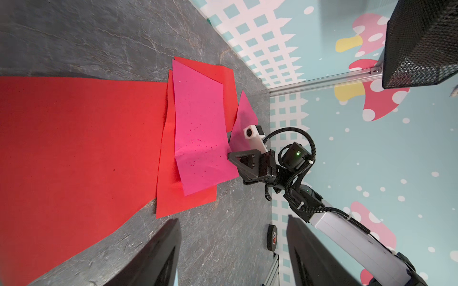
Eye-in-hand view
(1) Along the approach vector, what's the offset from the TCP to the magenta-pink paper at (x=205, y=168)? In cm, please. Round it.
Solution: roughly 20 centimetres
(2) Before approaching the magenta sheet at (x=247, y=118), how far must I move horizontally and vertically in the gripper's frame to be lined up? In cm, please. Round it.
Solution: right: 5 centimetres, then down: 9 centimetres
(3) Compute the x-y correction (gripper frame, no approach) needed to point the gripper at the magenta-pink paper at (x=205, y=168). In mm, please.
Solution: left: 50 millimetres, then down: 104 millimetres
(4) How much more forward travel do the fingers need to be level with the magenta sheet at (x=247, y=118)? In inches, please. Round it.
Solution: roughly 16 inches
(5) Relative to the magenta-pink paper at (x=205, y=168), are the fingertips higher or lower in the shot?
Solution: lower
